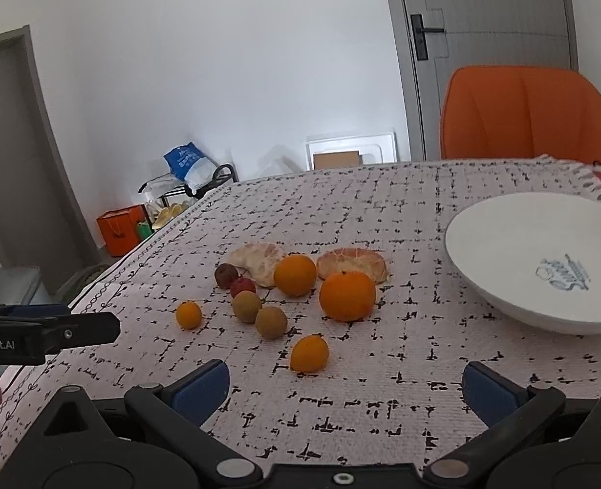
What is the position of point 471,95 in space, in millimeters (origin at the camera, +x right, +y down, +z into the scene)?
(368, -340, 700)

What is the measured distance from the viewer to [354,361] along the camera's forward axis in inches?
9.35

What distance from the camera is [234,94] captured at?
74.07 inches

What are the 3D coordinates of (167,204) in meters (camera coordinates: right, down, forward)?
(-0.801, -0.251, 2.095)

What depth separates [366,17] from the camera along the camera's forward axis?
1477 millimetres

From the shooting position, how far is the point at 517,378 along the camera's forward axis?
0.601 ft

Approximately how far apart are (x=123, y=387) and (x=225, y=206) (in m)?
0.376

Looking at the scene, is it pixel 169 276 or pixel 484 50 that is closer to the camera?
pixel 169 276

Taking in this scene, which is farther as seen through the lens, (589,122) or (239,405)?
(589,122)

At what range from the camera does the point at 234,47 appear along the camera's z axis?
5.735 ft

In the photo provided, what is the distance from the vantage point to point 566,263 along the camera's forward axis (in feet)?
0.845

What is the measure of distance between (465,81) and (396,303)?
2.180 ft

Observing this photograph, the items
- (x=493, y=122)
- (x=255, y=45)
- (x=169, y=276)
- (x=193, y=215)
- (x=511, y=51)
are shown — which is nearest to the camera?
(x=169, y=276)

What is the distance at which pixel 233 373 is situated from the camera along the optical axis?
253mm

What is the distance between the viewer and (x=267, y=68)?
1.761 metres

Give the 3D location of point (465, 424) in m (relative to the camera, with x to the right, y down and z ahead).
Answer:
(0.090, 0.099, 0.169)

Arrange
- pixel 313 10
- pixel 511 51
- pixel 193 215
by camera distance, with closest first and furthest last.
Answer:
pixel 193 215, pixel 511 51, pixel 313 10

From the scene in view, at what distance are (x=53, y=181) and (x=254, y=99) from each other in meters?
1.676

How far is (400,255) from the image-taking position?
1.109ft

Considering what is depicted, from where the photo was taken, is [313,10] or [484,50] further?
[313,10]

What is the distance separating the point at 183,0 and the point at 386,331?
7.131 ft

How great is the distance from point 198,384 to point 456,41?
177.0 centimetres

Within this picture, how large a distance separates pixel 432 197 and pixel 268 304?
0.810 feet
